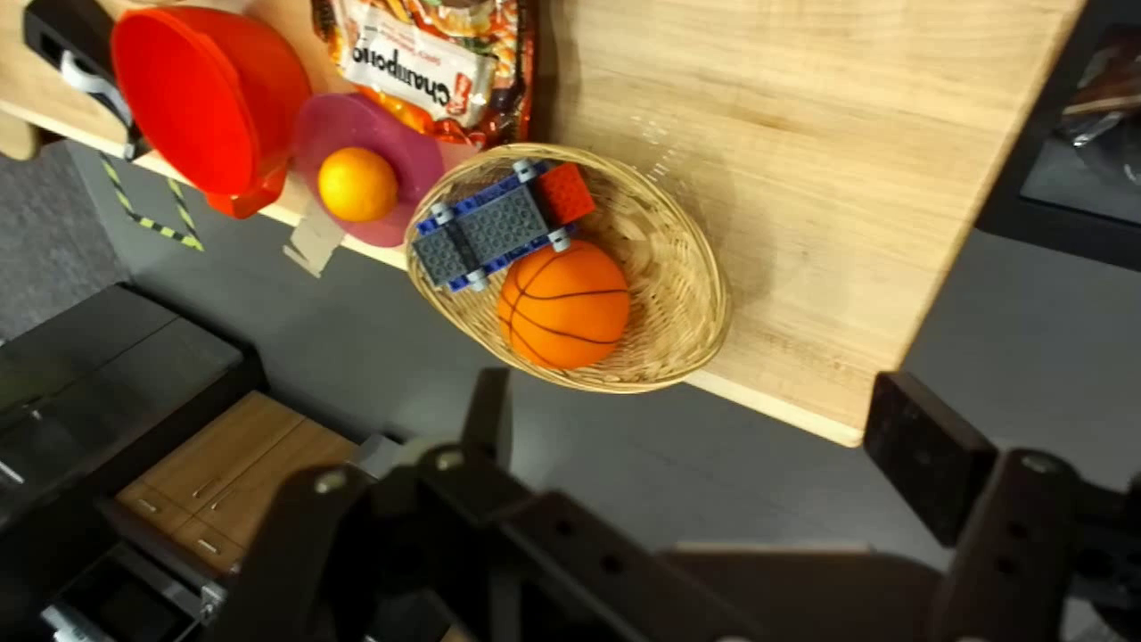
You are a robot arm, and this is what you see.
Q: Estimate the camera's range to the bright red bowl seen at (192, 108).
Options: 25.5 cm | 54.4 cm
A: 54.4 cm
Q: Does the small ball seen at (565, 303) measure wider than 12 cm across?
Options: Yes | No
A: No
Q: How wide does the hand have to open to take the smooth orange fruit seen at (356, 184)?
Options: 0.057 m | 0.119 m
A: 0.057 m
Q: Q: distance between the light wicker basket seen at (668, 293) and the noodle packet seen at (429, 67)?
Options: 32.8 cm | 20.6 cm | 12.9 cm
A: 20.6 cm
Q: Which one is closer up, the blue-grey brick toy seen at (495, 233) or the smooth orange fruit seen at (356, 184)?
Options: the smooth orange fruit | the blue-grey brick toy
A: the blue-grey brick toy
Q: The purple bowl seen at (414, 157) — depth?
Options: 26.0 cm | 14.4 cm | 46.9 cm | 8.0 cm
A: 46.9 cm
